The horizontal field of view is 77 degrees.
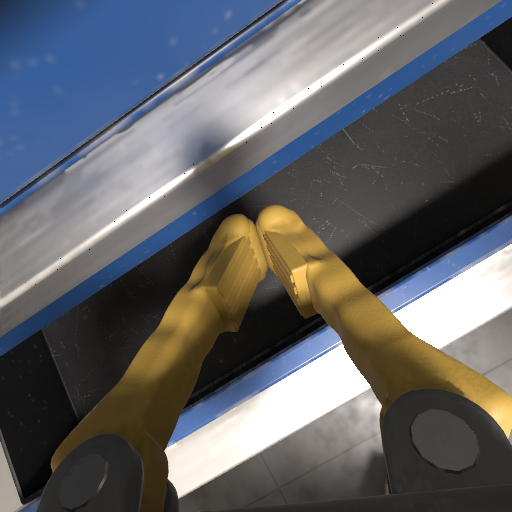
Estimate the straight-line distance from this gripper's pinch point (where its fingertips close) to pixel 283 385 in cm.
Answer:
13.2

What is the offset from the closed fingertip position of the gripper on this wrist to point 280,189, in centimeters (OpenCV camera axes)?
(2.5, -6.7, 22.3)

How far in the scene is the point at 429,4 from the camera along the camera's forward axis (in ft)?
0.36

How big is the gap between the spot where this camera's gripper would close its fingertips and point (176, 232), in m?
0.12

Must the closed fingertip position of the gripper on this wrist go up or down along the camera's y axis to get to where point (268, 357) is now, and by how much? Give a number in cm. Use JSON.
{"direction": "down", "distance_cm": 8.8}

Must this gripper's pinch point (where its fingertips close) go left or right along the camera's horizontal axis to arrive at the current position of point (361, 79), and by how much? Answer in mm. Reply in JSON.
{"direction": "right", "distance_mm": 38}

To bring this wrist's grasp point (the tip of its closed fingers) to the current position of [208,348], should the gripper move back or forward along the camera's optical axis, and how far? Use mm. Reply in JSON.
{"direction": "back", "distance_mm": 34}

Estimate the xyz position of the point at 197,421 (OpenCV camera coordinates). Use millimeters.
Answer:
(-42, 119, 228)

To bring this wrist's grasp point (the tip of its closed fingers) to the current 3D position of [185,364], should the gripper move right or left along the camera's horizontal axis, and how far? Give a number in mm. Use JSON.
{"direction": "left", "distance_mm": 22}

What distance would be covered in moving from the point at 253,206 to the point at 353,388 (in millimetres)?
219

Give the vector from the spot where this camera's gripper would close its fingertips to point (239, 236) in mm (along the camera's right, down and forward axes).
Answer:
(-9, 1, -17)

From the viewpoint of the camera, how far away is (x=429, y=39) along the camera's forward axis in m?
0.12

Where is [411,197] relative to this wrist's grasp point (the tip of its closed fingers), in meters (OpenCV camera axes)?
(0.158, -0.053, 0.194)

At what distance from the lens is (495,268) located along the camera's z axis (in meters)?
0.21

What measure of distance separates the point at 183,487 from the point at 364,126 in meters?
0.37

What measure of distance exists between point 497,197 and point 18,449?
1.690ft

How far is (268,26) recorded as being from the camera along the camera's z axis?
12.0 centimetres

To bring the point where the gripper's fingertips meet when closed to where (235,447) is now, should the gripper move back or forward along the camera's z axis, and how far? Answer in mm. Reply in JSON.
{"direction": "forward", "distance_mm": 87}

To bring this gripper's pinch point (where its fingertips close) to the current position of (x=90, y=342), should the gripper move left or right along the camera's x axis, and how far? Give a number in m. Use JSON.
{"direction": "left", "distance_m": 0.199}

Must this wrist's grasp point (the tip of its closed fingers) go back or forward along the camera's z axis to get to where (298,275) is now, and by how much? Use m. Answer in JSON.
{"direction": "back", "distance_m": 0.040}
